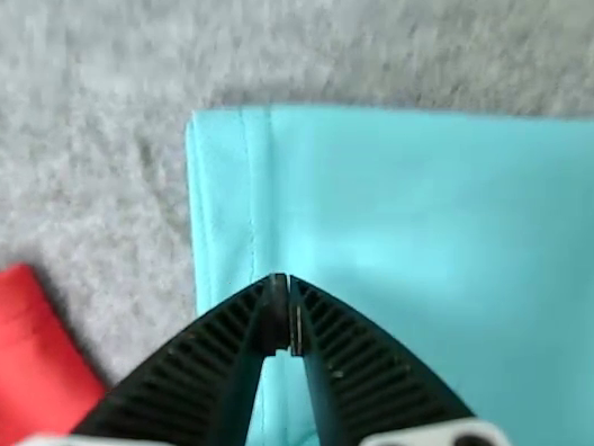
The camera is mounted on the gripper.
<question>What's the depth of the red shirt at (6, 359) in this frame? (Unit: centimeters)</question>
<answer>It's roughly 14.8cm from the lens.</answer>
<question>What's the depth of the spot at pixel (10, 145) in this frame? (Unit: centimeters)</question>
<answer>It's roughly 13.7cm from the lens.</answer>
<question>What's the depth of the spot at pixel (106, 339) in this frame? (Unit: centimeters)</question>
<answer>It's roughly 15.7cm from the lens.</answer>
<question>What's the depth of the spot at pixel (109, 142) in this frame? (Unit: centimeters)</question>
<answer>It's roughly 13.7cm from the lens.</answer>
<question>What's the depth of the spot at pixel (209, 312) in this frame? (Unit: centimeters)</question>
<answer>It's roughly 11.0cm from the lens.</answer>
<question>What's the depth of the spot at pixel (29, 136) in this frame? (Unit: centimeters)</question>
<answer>It's roughly 13.6cm from the lens.</answer>
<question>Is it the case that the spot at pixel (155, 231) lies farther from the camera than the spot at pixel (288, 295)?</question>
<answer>Yes</answer>
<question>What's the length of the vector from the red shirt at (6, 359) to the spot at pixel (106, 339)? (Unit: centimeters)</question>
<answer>Estimated: 2.6cm.</answer>
